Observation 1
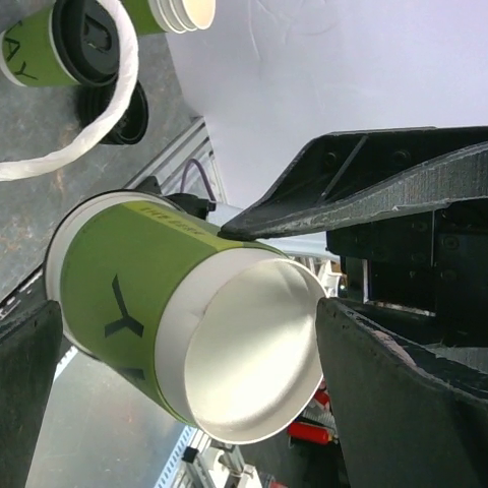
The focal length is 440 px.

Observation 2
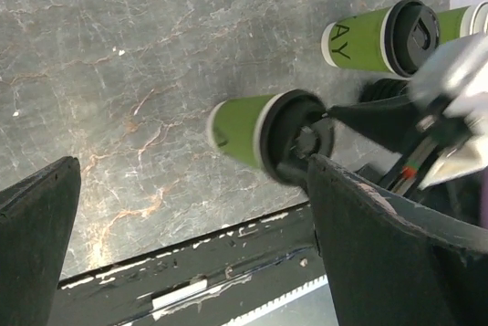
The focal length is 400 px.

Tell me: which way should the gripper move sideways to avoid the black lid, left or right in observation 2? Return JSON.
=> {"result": "left"}
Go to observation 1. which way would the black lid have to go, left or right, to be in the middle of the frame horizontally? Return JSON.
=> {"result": "right"}
